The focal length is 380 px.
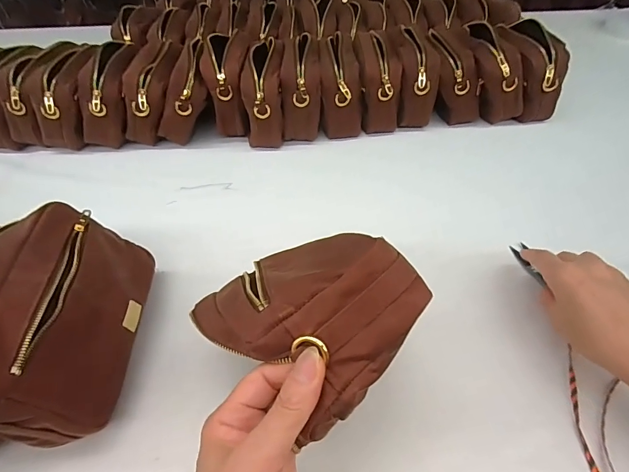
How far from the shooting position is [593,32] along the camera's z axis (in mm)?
1117

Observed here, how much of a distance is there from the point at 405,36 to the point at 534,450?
585 mm

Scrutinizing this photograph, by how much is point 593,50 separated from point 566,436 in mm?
1289

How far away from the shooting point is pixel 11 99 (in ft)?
1.905

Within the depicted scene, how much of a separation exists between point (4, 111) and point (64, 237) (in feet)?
1.437

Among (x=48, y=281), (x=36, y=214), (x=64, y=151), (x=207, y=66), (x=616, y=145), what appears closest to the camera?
(x=48, y=281)

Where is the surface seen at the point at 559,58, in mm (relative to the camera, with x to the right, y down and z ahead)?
(388, -281, 604)

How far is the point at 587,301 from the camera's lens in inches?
12.25

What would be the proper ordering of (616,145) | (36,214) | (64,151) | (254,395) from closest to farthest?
(254,395), (36,214), (64,151), (616,145)

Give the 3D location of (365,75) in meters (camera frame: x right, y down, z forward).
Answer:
(0.079, -0.250, 0.593)

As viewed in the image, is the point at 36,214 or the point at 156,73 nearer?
the point at 36,214

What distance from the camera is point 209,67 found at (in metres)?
0.579

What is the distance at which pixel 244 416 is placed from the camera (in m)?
0.221

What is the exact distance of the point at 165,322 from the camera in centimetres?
38.0

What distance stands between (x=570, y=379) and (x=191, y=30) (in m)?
0.828

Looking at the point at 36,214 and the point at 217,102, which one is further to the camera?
the point at 217,102

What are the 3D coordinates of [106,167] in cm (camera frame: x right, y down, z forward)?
(-33.2, -11.0, 60.9)

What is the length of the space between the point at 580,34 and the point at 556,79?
773 millimetres

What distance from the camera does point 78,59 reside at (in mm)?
610

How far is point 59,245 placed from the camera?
1.043 ft

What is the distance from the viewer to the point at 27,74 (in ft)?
1.873
